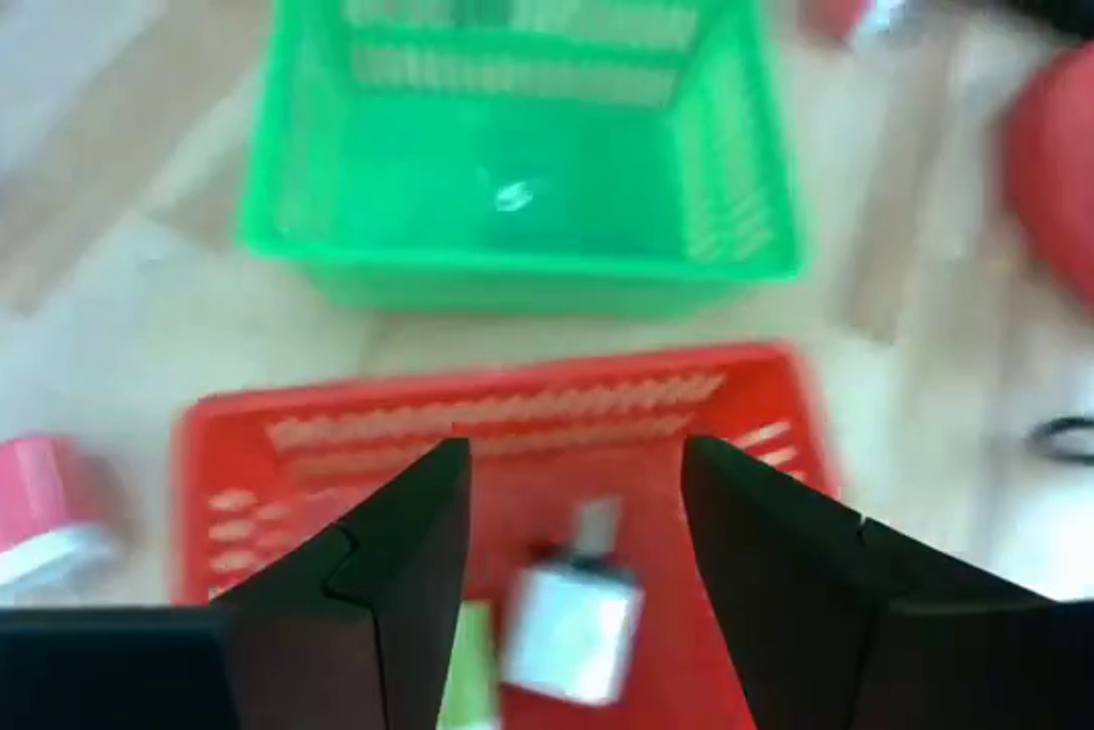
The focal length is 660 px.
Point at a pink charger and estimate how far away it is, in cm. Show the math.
Position in the image: (31, 538)
Opposite edges: (10, 441), (38, 589)
Size in the image = √((38 - 10)² + (589 - 441)²) = 151 px
Physical size ≈ 3.8 cm
Distance from the camera = focal length · physical size / size in the image = 660 · 3.8 / 151 = 16.6 cm
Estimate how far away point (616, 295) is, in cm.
19.7
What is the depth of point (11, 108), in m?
0.230
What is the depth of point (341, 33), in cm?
21.9
